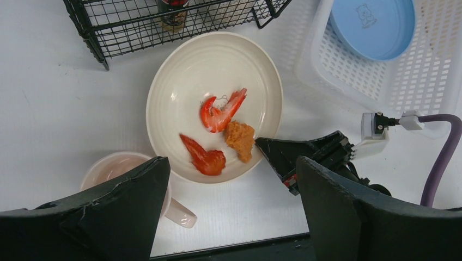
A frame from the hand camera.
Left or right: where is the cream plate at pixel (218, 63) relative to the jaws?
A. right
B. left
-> B. left
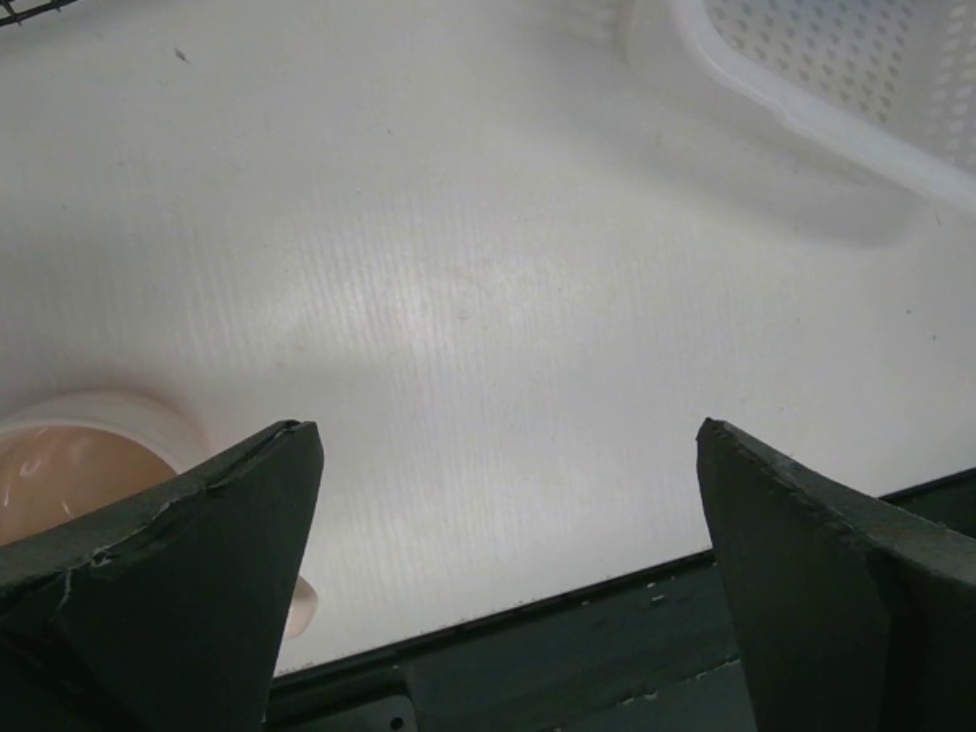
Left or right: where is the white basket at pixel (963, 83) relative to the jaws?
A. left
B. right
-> B. right
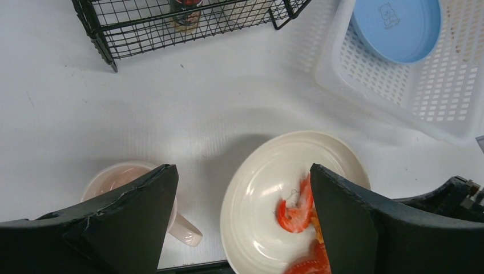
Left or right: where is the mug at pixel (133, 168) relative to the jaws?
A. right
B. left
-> B. left
